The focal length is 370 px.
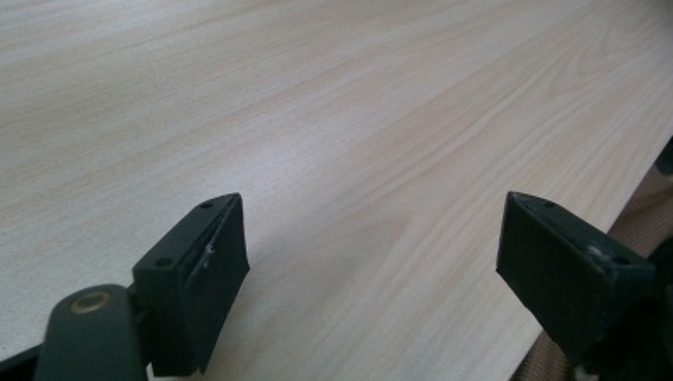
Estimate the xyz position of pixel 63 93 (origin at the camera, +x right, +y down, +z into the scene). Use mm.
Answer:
(-97, -34, 129)

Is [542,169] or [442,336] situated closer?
[442,336]

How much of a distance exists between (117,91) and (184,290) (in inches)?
4.17

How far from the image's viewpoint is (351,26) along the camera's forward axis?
0.623 ft

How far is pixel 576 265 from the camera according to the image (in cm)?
7.1

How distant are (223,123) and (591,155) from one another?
20.1 cm

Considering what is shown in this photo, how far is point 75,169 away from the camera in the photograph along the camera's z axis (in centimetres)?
12.0

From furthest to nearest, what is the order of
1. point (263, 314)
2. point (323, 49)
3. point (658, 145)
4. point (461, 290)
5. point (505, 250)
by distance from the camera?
point (658, 145) > point (323, 49) > point (461, 290) > point (263, 314) > point (505, 250)

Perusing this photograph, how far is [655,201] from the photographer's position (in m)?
0.302

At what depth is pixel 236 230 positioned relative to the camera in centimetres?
9.1

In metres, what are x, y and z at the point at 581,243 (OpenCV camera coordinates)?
(0.048, 0.010, 0.071)

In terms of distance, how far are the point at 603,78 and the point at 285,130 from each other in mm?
229

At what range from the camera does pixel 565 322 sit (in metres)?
0.075

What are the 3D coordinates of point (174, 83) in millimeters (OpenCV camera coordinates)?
(-64, -42, 145)

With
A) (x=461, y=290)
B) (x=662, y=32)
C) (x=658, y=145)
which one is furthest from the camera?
(x=662, y=32)

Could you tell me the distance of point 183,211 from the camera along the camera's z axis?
12.6 centimetres

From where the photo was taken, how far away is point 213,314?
0.075 meters

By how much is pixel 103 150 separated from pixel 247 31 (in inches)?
3.24

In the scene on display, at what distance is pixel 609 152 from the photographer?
215 mm

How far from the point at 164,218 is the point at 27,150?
0.157ft

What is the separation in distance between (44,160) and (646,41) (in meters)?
0.398

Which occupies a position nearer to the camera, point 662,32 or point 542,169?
point 542,169
